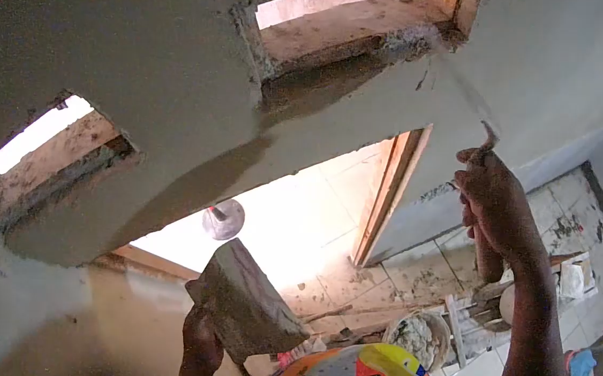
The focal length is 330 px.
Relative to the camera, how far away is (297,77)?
1.421ft

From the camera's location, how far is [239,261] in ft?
1.825

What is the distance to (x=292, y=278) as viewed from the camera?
93.05 inches

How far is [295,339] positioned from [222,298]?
14.1cm

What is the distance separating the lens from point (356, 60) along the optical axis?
0.441 meters

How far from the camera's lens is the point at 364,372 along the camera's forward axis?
0.339 m

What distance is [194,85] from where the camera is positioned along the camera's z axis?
1.112ft

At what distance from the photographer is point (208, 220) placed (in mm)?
2430

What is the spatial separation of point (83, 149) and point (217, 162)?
8.20 inches

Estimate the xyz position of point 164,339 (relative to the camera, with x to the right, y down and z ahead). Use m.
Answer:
(-0.387, 0.421, 0.800)

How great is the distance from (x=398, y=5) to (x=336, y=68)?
0.532 ft

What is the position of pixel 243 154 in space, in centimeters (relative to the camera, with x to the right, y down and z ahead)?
(-9.0, -5.3, 50.7)

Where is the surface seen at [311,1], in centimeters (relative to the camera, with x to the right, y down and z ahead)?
(7.2, -109.9, 169.9)

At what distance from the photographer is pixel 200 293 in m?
0.499

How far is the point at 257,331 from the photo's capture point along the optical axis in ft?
1.609
